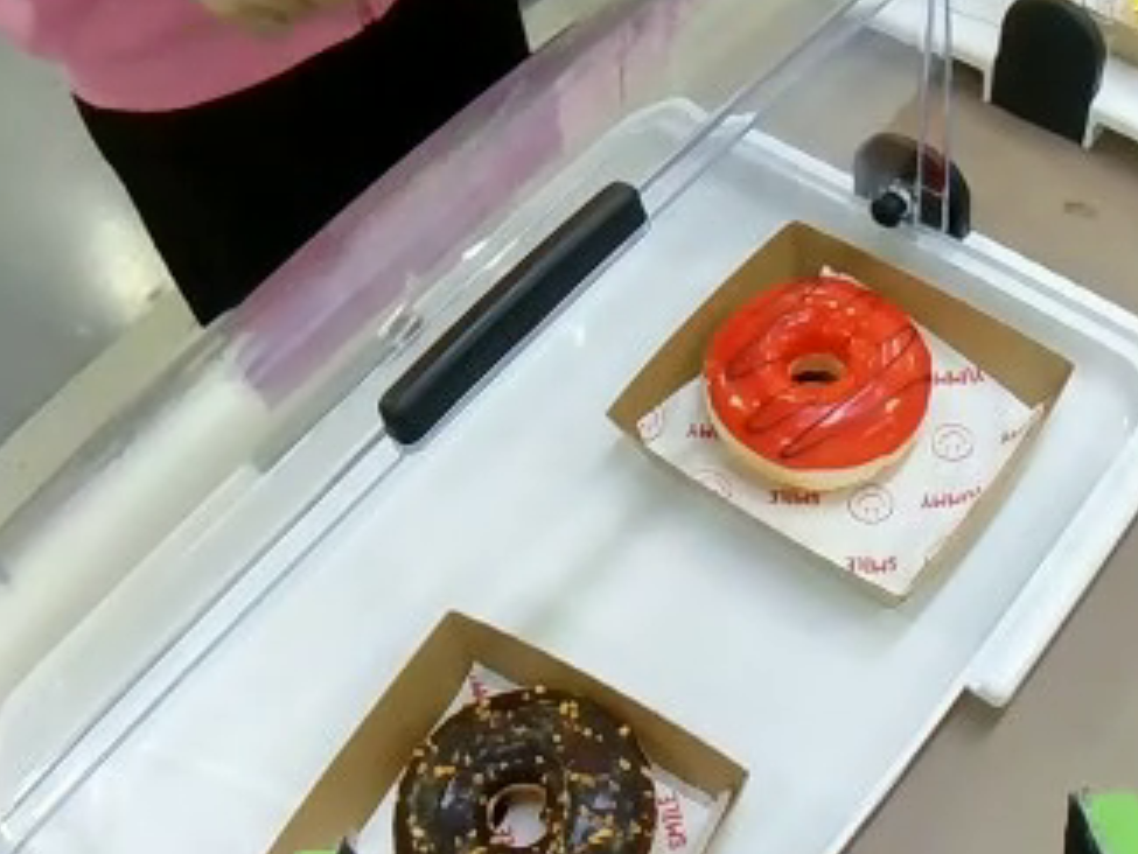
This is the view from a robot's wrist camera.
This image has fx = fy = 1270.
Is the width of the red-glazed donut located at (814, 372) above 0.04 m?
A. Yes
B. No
A.
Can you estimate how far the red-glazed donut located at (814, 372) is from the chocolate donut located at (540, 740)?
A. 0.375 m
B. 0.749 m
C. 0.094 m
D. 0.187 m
D.
